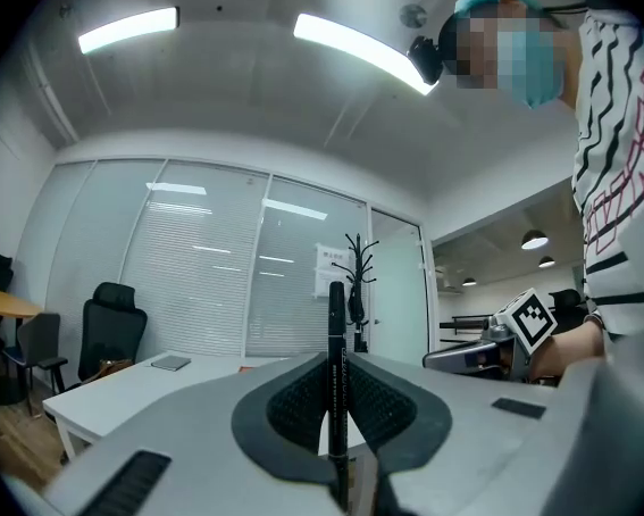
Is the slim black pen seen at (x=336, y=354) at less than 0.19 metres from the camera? yes
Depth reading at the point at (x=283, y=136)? 1.86 metres
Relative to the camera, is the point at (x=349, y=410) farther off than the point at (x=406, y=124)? no
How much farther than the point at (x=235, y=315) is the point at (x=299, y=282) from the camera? 0.25 metres
